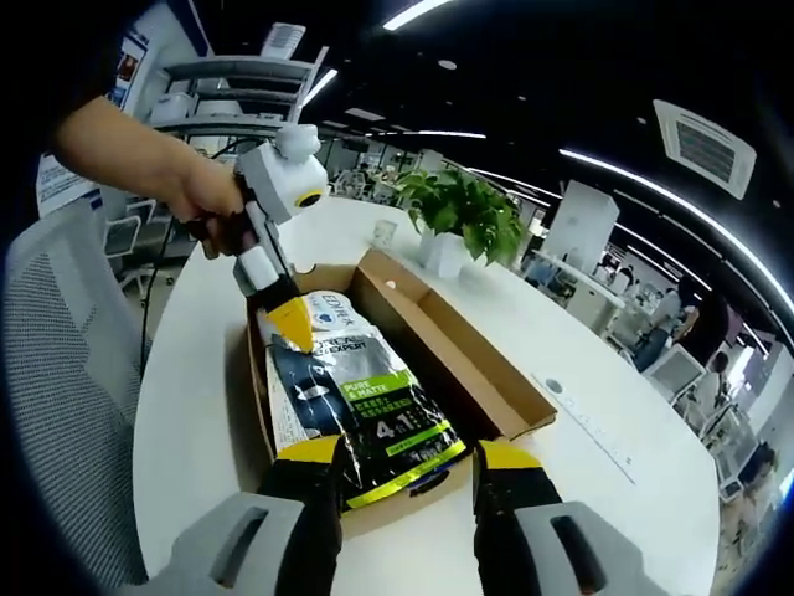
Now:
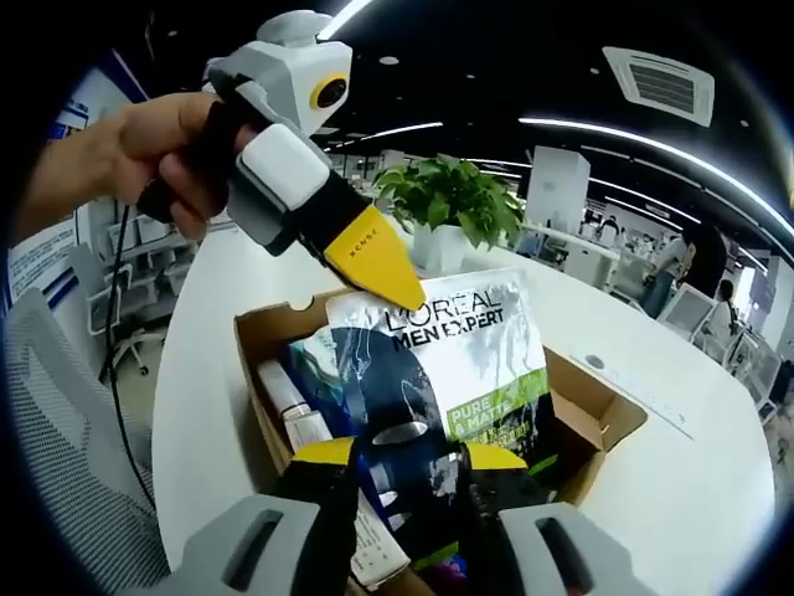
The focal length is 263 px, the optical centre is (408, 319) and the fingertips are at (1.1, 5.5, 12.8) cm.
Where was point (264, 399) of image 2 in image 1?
[255, 335]
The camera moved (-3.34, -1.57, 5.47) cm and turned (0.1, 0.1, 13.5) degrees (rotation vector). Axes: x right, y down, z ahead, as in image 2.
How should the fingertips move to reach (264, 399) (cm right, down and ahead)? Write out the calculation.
In image 1: (255, 335)
Lens distortion: too large to triangulate
Depth by eye ≈ 22.0 cm
Right of the camera ≈ -14.1 cm
Down from the camera ≈ 7.8 cm
Offset = (right, down, depth) - fingertips = (-14.1, 7.8, 22.0) - (1.1, 5.5, 12.8) = (-15.2, 2.3, 9.2) cm
Between the fingers? no
